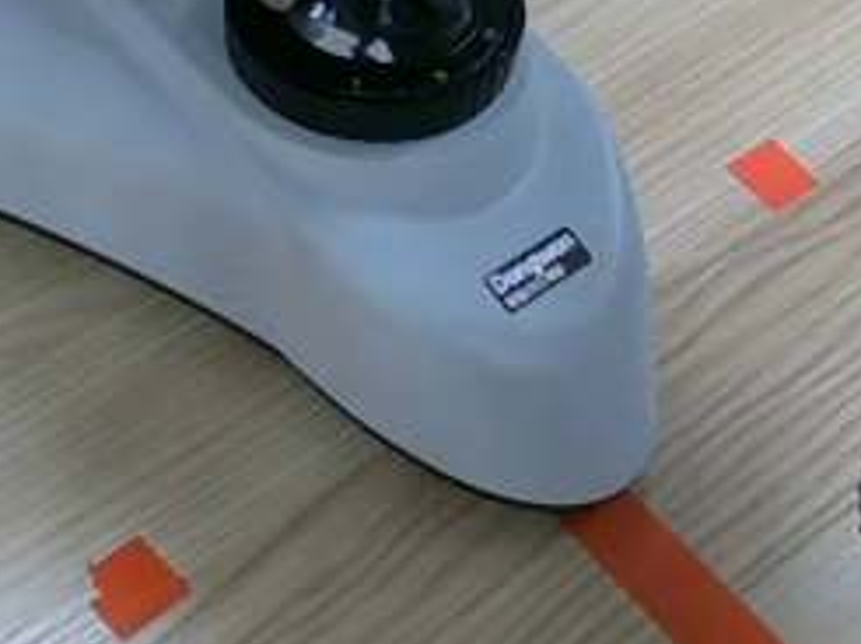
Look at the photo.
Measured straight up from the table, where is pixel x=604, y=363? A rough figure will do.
4 centimetres
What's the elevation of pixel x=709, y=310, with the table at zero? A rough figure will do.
0 centimetres
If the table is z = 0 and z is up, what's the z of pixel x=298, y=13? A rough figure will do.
9 centimetres
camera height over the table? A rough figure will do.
29 centimetres
